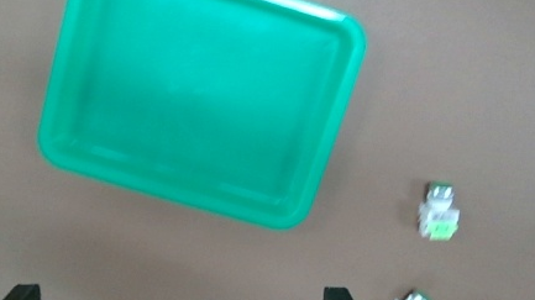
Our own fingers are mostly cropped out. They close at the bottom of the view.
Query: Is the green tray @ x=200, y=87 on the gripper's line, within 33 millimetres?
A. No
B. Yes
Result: A
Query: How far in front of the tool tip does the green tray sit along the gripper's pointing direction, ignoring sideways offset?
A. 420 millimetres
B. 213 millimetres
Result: A
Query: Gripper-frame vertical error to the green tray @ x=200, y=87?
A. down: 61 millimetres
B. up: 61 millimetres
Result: B
